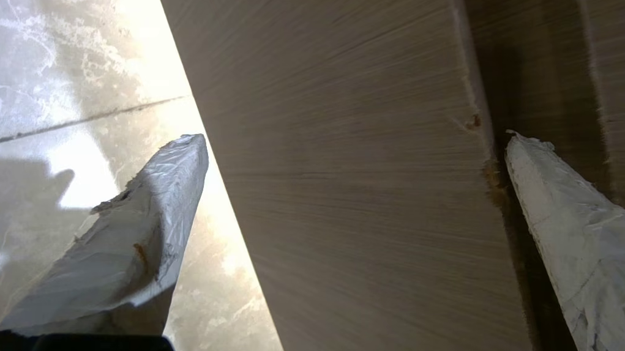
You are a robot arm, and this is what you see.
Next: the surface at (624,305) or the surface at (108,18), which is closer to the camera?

The surface at (624,305)

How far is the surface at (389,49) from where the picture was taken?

14 cm

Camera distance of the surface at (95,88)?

47 cm

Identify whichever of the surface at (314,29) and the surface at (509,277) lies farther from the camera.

The surface at (314,29)

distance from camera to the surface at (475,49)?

12 cm

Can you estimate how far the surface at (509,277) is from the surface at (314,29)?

12 cm

